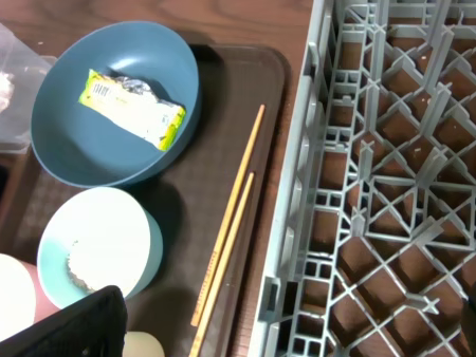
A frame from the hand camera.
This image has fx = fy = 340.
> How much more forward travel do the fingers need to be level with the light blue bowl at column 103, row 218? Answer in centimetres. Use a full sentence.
For the fingertips to be even with the light blue bowl at column 103, row 218, the arm must advance 24.7 cm.
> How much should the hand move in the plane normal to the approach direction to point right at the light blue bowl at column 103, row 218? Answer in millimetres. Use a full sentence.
It's 201 mm left and 110 mm down in the gripper's frame.
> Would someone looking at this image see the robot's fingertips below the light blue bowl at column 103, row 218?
Yes.
